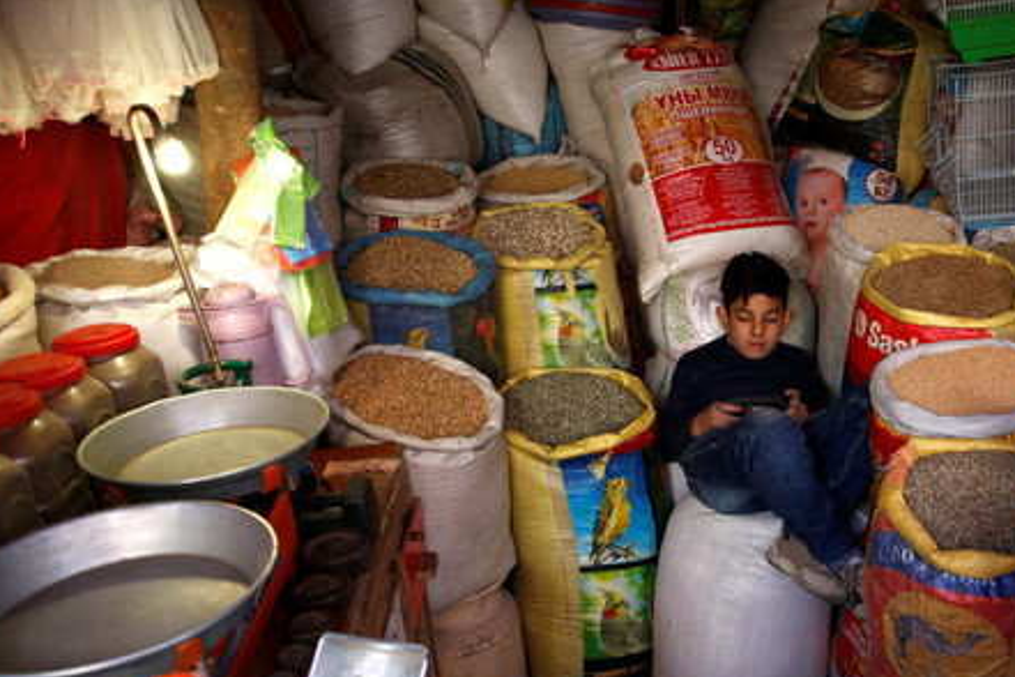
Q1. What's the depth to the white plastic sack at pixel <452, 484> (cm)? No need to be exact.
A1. about 223 centimeters

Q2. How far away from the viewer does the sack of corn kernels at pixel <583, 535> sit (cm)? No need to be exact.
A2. about 252 centimeters

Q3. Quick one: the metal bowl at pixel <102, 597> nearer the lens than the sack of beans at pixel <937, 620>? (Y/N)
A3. Y

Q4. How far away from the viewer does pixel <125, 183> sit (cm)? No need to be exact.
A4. about 268 centimeters

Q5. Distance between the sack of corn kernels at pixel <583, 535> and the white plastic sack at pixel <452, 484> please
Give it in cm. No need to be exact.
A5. about 39 centimeters

